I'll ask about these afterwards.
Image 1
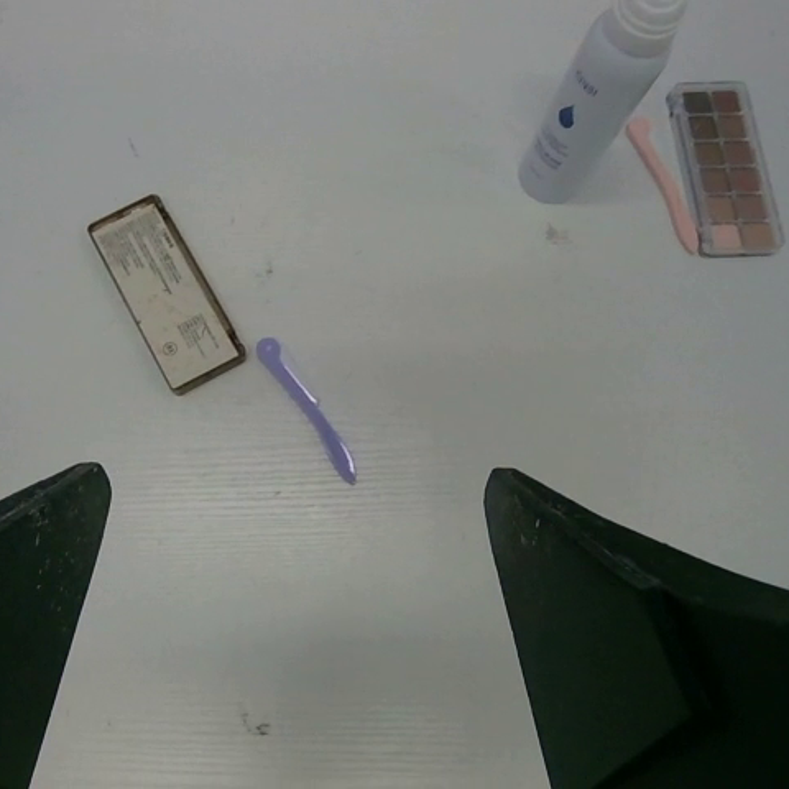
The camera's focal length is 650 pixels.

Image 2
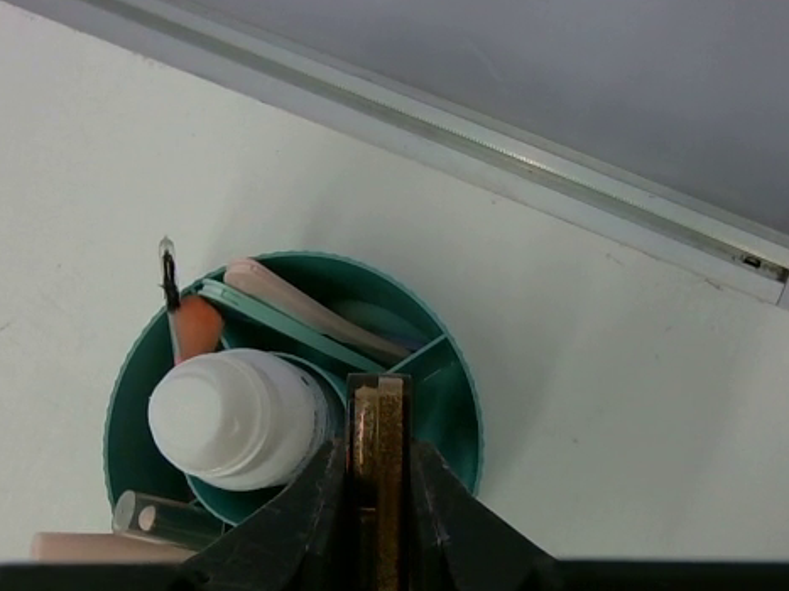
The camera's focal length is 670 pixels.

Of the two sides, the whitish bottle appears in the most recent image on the left.
